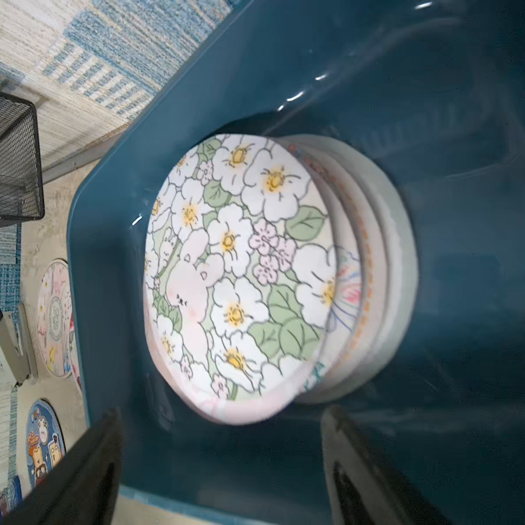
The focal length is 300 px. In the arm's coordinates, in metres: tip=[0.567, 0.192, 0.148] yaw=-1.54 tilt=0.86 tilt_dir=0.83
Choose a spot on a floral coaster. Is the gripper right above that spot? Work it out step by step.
Floral coaster: pixel (240, 267)
Where the gripper would land: (334, 367)
Error right in the picture ≈ -0.058 m
Error up in the picture ≈ 0.056 m
Picture right, in the arm's axes = (cos(yaw), sin(yaw)) = (cos(-1.54), sin(-1.54)) = (0.031, -1.000)
Picture up, in the arm's axes = (-sin(yaw), cos(yaw)) = (1.000, 0.031)
Move = error right × picture right + error up × picture up = -0.058 × (0.031, -1.000) + 0.056 × (1.000, 0.031) = (0.054, 0.060) m
Target = tip + move = (0.567, 0.192) + (0.054, 0.060) = (0.621, 0.252) m
Length of the move = √(0.054² + 0.060²) = 0.081 m
Lined up (within 0.02 m)? 0.081 ≥ 0.02, so no
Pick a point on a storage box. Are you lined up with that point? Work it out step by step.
Storage box: pixel (490, 136)
Where the gripper would land: (334, 367)
Error right in the picture ≈ 0.075 m
Error up in the picture ≈ 0.115 m
Picture right, in the arm's axes = (cos(yaw), sin(yaw)) = (cos(-1.54), sin(-1.54)) = (0.031, -1.000)
Picture up, in the arm's axes = (-sin(yaw), cos(yaw)) = (1.000, 0.031)
Move = error right × picture right + error up × picture up = 0.075 × (0.031, -1.000) + 0.115 × (1.000, 0.031) = (0.117, -0.071) m
Target = tip + move = (0.567, 0.192) + (0.117, -0.071) = (0.684, 0.121) m
Length of the move = √(0.117² + (-0.071)²) = 0.137 m
Lined up (within 0.02 m)? 0.137 ≥ 0.02, so no
